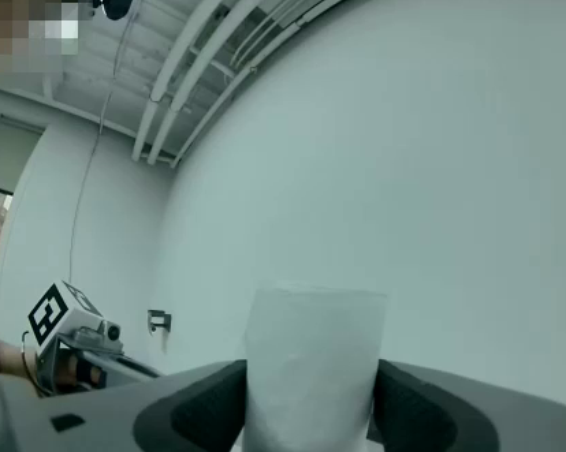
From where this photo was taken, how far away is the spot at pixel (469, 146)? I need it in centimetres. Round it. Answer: approx. 24 centimetres
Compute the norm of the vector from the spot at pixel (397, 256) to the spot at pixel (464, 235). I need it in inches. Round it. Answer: approx. 4 inches
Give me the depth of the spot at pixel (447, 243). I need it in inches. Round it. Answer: approx. 9 inches
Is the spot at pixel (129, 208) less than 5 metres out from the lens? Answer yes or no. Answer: yes
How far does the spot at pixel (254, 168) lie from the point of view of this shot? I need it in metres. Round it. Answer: approx. 0.73 metres
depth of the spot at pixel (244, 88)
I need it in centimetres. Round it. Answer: approx. 141 centimetres
